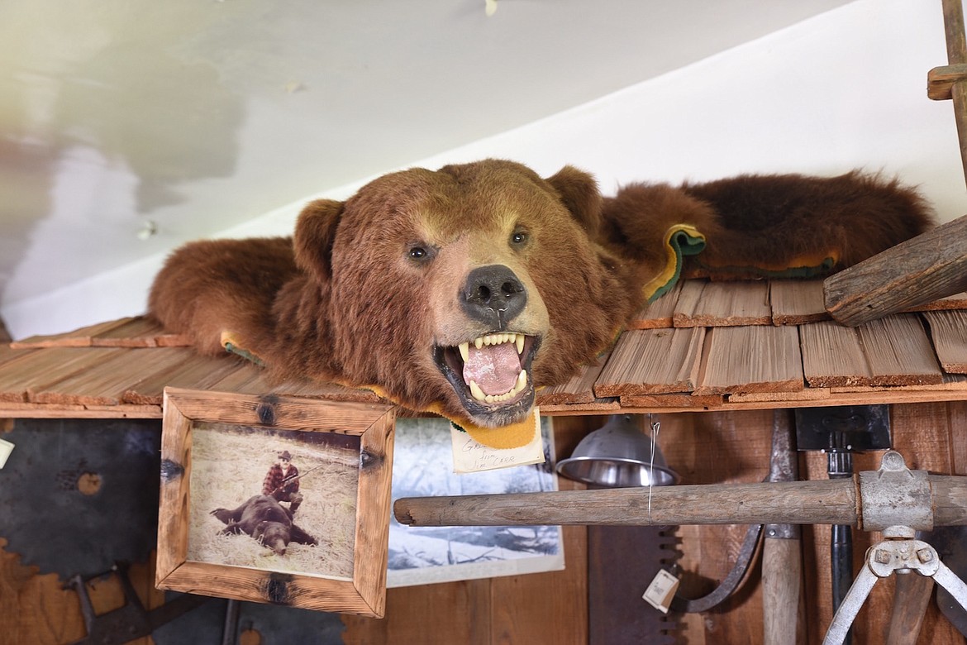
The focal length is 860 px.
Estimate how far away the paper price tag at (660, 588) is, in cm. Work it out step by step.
Opposite edges: (674, 575), (653, 607)
Real span: about 8.3 cm
Span in pixels = sqrt((674 - 653)^2 + (607 - 575)^2) = 38 px
Depth = focal length * real span / span in pixels = 860 * 8.3 / 38 = 187.8 cm
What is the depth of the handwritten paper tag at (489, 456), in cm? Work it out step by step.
Opposite edges: (451, 448), (542, 436)
Real span: about 15.6 cm
Span in pixels = sqrt((542 - 451)^2 + (448 - 436)^2) = 92 px
Depth = focal length * real span / span in pixels = 860 * 15.6 / 92 = 145.8 cm
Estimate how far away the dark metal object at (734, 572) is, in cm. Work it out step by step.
Opposite edges: (673, 611), (764, 526)
Real span: about 25.4 cm
Span in pixels = sqrt((764 - 673)^2 + (611 - 526)^2) = 125 px
Depth = focal length * real span / span in pixels = 860 * 25.4 / 125 = 174.8 cm
